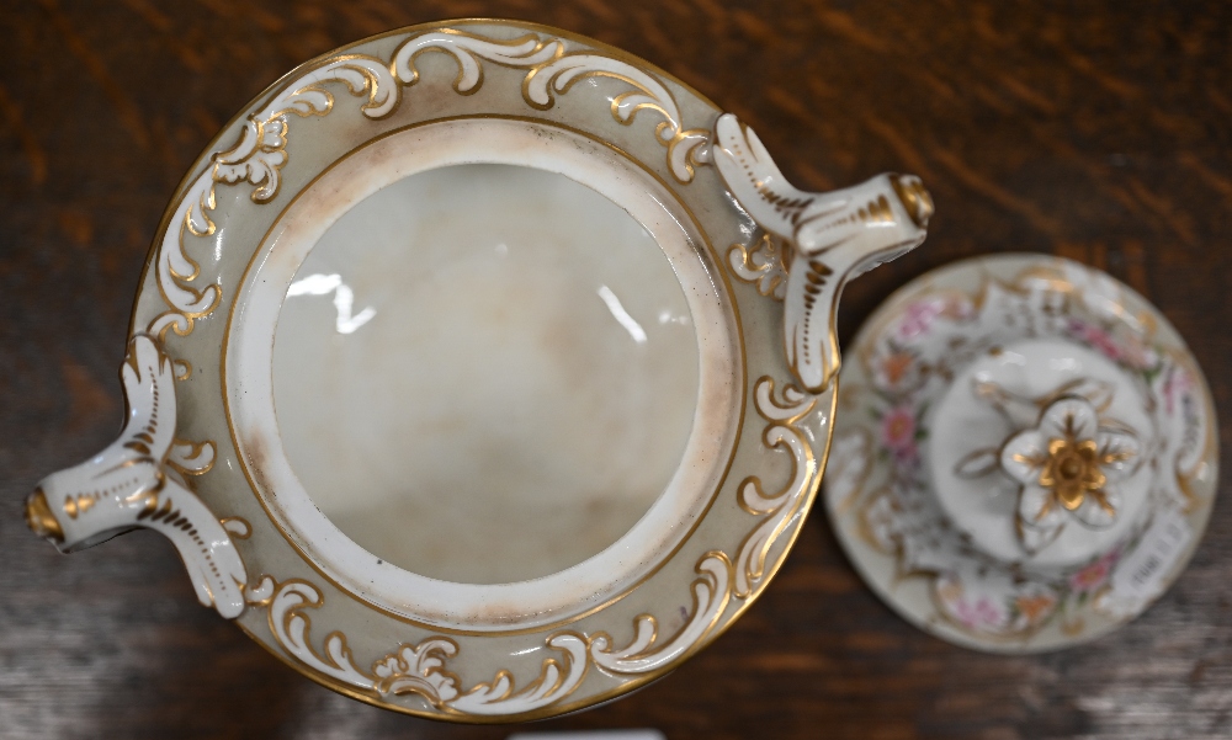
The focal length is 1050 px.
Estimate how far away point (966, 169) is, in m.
0.428
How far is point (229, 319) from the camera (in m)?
0.305
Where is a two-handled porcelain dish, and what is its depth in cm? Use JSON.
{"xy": [483, 372], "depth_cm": 32.9}
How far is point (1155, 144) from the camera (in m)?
0.434
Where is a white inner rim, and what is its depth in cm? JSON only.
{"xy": [260, 377], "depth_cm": 30.8}
